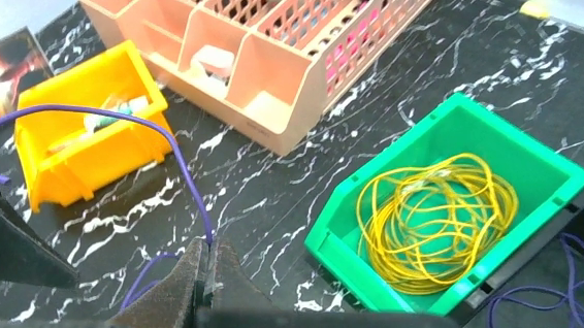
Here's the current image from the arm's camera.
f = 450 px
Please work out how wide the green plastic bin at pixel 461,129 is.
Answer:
11.9 centimetres
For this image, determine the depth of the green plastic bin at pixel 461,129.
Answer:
38.5 centimetres
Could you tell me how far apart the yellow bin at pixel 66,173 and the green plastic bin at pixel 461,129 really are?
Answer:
37.6 centimetres
